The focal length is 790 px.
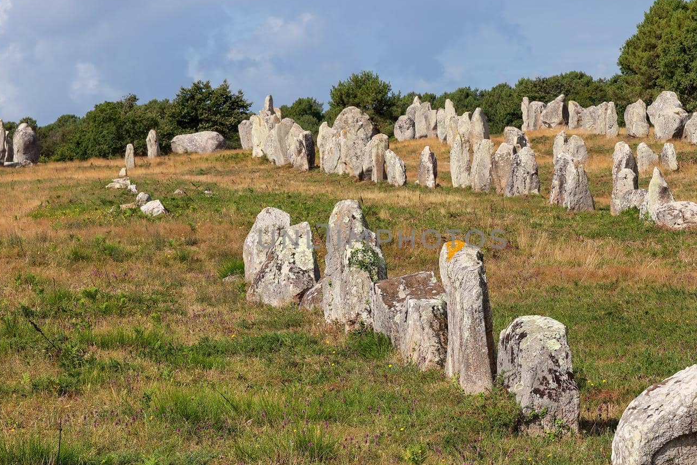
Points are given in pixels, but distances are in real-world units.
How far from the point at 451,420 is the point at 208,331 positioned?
5.84 metres

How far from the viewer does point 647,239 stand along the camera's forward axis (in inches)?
859

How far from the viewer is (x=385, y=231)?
22663 millimetres

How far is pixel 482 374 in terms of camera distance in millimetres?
9365

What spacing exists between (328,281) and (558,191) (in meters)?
17.3

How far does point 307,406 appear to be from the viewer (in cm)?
870

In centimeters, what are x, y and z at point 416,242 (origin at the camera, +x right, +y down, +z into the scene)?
(191, 28, 2210)

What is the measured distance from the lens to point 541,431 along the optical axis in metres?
8.31

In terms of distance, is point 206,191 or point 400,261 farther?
point 206,191

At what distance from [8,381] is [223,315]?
5.10 m

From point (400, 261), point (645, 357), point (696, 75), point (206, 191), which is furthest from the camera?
point (696, 75)

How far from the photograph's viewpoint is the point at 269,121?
52.1 metres

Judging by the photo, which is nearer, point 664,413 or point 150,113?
point 664,413

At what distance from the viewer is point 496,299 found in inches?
633

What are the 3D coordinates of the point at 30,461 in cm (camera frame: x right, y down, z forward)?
(-272, 196, 687)

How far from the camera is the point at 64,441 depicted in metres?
7.43

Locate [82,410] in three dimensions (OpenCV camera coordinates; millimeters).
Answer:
(-2888, 1939, 8707)

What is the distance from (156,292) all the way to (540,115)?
56056 millimetres

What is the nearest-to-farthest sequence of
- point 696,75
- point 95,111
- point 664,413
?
point 664,413, point 696,75, point 95,111

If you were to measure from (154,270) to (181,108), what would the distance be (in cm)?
5197

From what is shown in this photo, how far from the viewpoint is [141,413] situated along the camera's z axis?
339 inches

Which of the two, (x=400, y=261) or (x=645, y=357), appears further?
(x=400, y=261)

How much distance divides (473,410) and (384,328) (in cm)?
418
